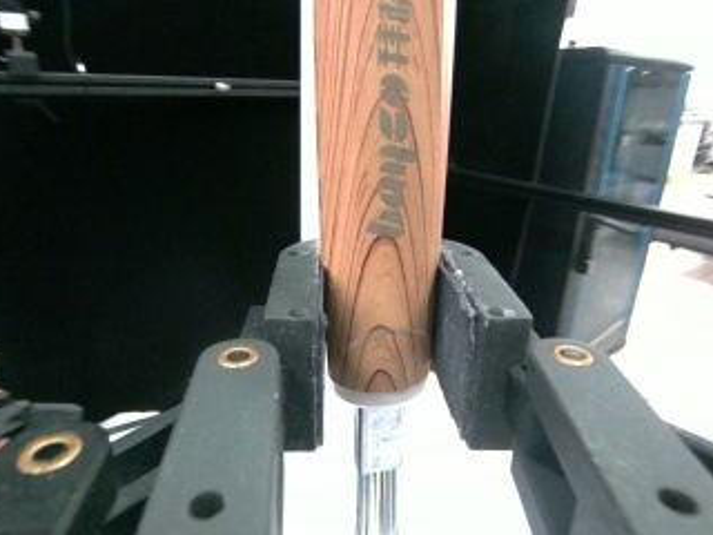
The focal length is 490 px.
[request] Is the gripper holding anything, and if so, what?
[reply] It is holding a wood-patterned handle with dark lettering on it.
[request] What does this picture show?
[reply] A robot gripper holds a wood-grain cylindrical object upright between its two dark jaws, with a bundle of thin strands below it.
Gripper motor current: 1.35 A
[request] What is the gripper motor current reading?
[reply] 1.35 A
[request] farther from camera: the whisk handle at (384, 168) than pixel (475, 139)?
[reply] no
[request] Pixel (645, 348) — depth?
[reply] 2.124 metres
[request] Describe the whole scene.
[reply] In the foreground, two dark gripper jaws clamp a brown wood-grain handle that has dark lettering and a pale end, with thin strands below it. Behind it are black panels and dark horizontal bars over a bright white surface. On the right, a dark cabinet with a glass door stands in a brightly lit room.
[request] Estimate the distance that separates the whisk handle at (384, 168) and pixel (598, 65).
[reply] 1.440 metres
